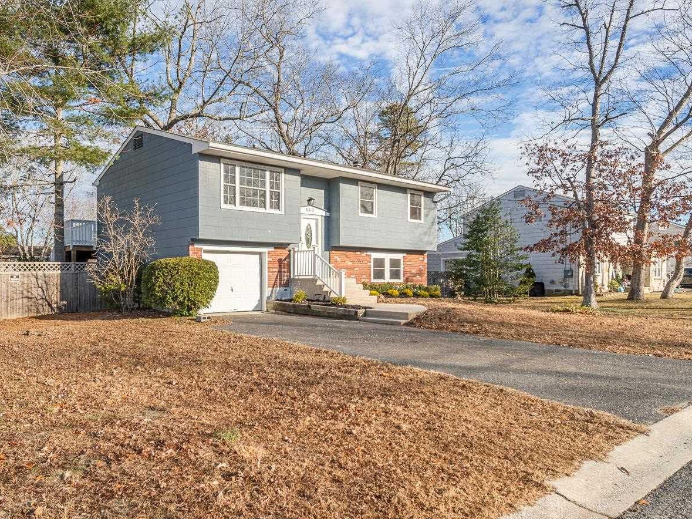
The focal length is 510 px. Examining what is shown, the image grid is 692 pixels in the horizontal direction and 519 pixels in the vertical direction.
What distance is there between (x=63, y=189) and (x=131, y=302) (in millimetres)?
8108

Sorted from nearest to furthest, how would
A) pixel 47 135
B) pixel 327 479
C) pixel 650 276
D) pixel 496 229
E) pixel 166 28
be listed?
1. pixel 327 479
2. pixel 47 135
3. pixel 166 28
4. pixel 496 229
5. pixel 650 276

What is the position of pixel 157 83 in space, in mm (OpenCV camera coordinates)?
(-8250, -7531, 21357)

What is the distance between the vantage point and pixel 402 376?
680 centimetres

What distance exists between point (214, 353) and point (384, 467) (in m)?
4.72

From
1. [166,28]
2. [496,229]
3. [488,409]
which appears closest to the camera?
[488,409]

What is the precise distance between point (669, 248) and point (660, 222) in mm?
1228

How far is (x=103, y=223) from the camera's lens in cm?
1800

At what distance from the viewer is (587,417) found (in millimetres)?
5601

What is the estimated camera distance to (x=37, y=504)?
273cm

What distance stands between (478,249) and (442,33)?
40.8 ft

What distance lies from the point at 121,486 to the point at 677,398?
6570mm

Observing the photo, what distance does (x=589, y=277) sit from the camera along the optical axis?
20.6 m

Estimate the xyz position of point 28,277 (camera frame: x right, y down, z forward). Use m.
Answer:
(-9.84, 0.58, 14.35)

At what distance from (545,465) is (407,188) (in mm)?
17964

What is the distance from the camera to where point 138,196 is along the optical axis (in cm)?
1674

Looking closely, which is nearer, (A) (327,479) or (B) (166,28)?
(A) (327,479)

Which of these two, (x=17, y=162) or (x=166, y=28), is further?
(x=166, y=28)

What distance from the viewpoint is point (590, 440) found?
487 centimetres

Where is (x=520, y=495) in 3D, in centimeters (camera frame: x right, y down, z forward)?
(114, 160, 355)

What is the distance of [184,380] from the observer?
595 cm

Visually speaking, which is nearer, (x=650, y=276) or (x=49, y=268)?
(x=49, y=268)

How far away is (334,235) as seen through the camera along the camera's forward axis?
18848mm
